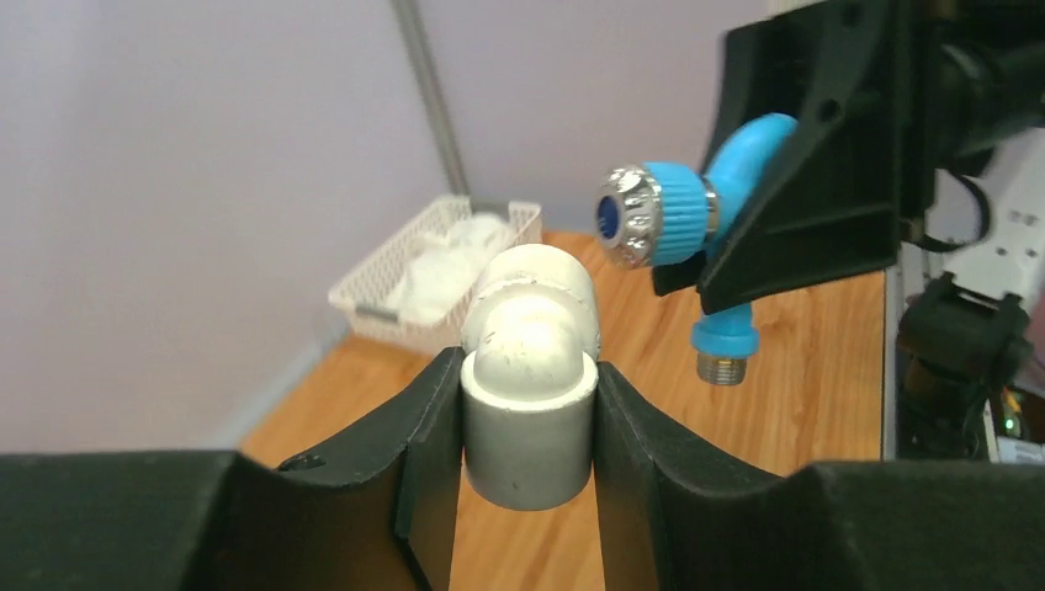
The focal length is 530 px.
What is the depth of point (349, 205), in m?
0.81
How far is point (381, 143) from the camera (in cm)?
84.8
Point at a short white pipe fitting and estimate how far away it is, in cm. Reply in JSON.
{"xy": [531, 339], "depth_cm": 11.8}
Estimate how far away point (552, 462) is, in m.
0.12
